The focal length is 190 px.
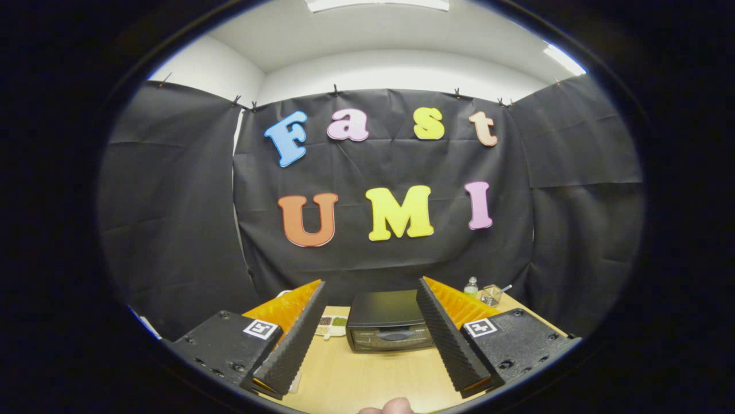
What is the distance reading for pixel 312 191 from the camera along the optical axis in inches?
35.81

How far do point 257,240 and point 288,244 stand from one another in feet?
0.599

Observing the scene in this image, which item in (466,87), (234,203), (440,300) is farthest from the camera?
(466,87)

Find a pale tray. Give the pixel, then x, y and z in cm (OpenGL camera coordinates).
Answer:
[329, 328], at (-18.4, -58.1, -61.6)

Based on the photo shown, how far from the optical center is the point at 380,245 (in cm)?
92.8

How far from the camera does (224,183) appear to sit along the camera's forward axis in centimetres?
73.9

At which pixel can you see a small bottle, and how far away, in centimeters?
(471, 285), 62.3 centimeters

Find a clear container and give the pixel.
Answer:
(492, 295)

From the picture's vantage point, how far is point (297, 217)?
0.890m

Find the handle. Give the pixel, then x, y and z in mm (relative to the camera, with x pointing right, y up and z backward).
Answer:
(401,336), at (77, -394, -382)

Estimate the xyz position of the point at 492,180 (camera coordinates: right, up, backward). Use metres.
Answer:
(0.734, 0.209, -0.941)

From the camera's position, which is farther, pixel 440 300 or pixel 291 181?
pixel 291 181

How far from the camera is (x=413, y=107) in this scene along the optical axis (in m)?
0.948

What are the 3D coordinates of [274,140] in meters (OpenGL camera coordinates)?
(-0.567, 0.462, -0.879)

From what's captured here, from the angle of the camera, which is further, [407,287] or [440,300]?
[407,287]

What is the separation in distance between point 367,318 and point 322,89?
1.503m

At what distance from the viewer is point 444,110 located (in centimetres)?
96.4

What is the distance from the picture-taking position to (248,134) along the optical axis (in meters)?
0.846

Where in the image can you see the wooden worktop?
[368, 379]

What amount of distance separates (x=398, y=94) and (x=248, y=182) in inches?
42.20

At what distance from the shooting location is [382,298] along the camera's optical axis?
602 millimetres

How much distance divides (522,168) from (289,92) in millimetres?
1799
